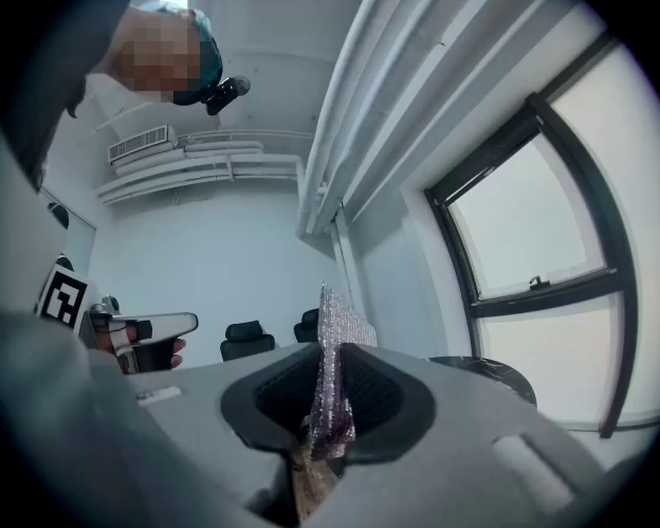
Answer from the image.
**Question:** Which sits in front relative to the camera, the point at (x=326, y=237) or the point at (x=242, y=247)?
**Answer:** The point at (x=242, y=247).

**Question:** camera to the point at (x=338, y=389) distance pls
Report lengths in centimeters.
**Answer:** About 9 cm.

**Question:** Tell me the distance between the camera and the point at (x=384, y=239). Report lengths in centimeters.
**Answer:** About 124 cm.

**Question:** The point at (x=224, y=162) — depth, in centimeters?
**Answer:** About 137 cm.

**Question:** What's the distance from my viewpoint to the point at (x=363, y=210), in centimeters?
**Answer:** About 148 cm.

